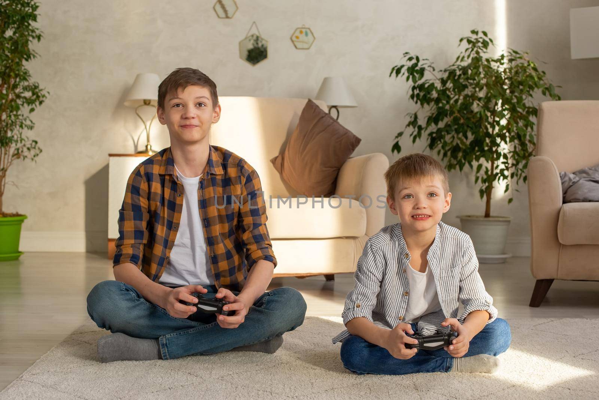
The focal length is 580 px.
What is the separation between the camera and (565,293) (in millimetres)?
2533

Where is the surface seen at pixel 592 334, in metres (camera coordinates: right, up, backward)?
(0.89, -0.41, -1.75)

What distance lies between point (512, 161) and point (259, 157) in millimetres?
1862

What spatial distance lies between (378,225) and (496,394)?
1282mm

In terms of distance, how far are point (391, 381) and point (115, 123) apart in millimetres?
3080

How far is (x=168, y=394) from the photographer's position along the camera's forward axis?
1.22m

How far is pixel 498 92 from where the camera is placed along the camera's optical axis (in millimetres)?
3416

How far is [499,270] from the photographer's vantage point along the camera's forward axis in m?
3.24

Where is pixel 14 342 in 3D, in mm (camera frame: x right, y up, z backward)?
(-824, -412, -1671)

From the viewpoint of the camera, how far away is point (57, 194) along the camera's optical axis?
3.89 meters

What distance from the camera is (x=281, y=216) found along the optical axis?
2.36m

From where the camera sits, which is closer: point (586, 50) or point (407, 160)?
point (407, 160)

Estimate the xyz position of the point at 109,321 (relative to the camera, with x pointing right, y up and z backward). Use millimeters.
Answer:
(-467, -299, -1421)

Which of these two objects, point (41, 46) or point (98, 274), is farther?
point (41, 46)

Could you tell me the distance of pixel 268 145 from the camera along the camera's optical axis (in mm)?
2902

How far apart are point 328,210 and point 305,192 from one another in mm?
387

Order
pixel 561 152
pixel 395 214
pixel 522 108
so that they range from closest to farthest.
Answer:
1. pixel 395 214
2. pixel 561 152
3. pixel 522 108

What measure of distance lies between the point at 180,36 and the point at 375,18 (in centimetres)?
131

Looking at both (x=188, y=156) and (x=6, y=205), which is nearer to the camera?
(x=188, y=156)

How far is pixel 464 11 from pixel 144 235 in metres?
3.15

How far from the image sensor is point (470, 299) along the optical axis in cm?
134

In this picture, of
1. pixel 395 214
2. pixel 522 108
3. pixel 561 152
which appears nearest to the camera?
pixel 395 214

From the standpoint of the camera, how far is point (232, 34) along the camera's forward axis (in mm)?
3877
